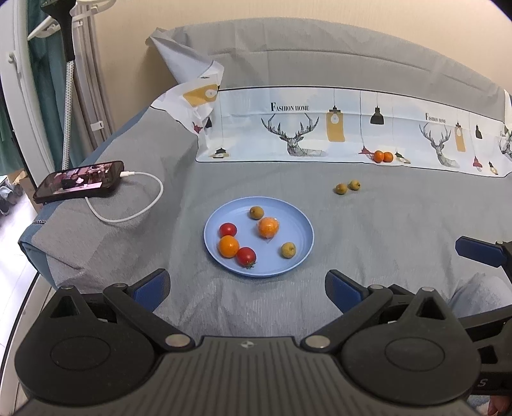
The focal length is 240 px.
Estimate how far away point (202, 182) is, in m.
0.581
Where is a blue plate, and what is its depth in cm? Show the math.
Pixel: (301, 224)
Opposite edges: (203, 237), (314, 237)
Span in the image = 314 - 203 = 111 px
Real span ≈ 19.6 cm
Distance = focal length * real span / span in the image = 240 * 19.6 / 111 = 42.4 cm
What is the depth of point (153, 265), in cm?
34.2
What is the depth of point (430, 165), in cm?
65.5
